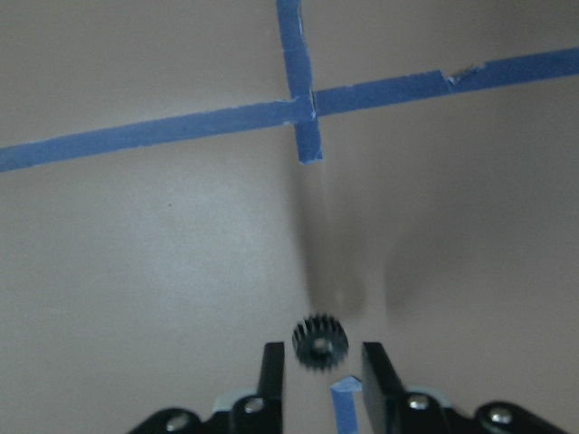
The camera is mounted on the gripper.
What depth does the camera see point [271, 104] at (cm)? Roughly is fine.

17 cm.

What depth does the camera see point [176, 61] at (cm)? Roughly is fine.

17 cm.

What depth does the camera see point [214, 369] at (cm)? Roughly is fine.

20 cm.

What depth does the camera see point [170, 317] at (cm)? Roughly is fine.

19 cm.

